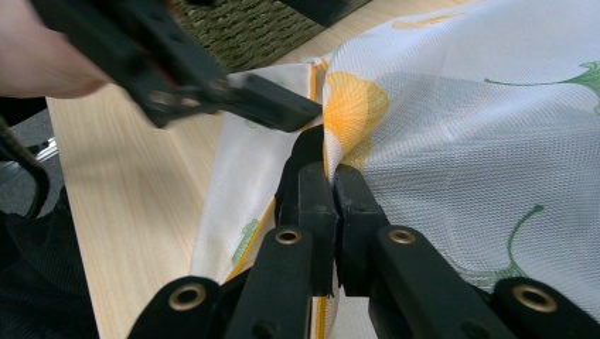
<question>How far back from the lens is the spot at pixel (20,247) (cm)?</question>
<answer>27.9 centimeters</answer>
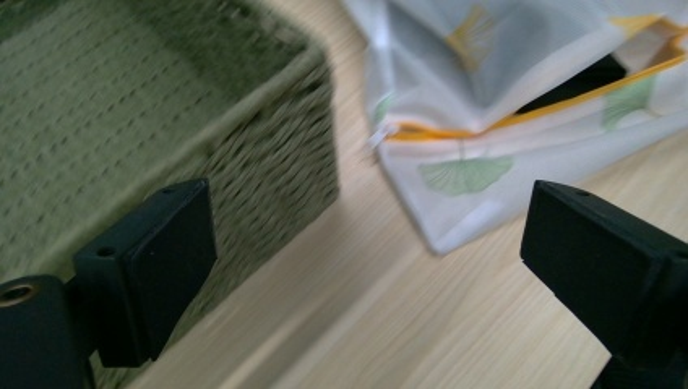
<question>How far back from the lens is the spot at pixel (276,83) (cm)?</question>
<answer>12.7 centimeters</answer>
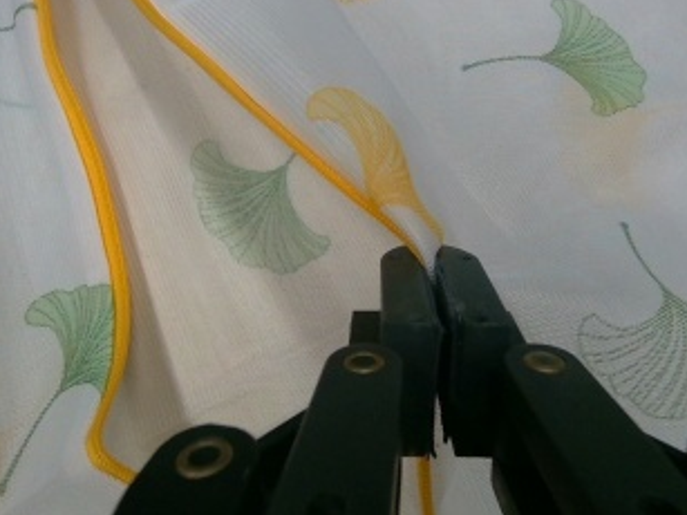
<question>How far back from the lens is the spot at pixel (3,408) (cm)?</question>
<answer>15.0 centimeters</answer>
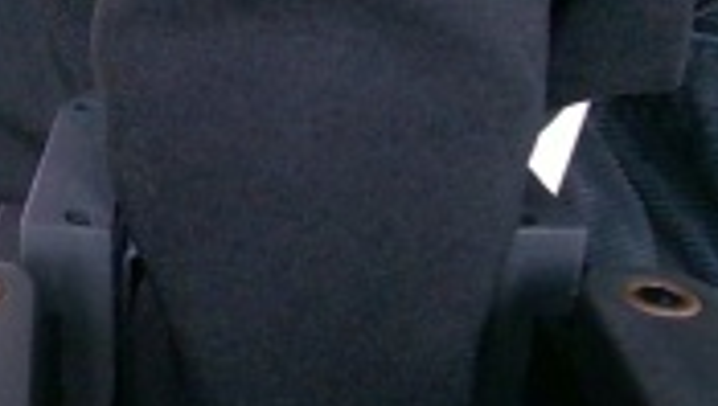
<question>How far back from the lens is the dark cloth at (317,75) (cm)?</question>
<answer>8.2 centimeters</answer>
